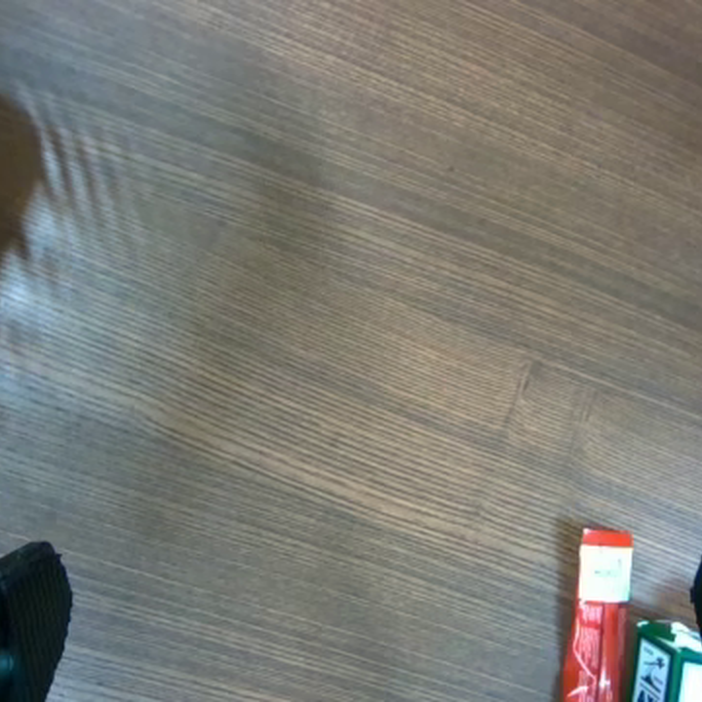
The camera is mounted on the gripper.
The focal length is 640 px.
**Question:** Estimate the left/right move needed to align the gripper with the red stick pack @ x=599, y=630.
**Answer:** Right 10.2 cm.

**Question:** Determine if the end effector, advanced 30 cm along its pointing direction, would still be short of the red stick pack @ x=599, y=630.
**Answer:** No.

**Question:** In the image, to point at the red stick pack @ x=599, y=630, up or down for the end effector?
**Answer:** Down.

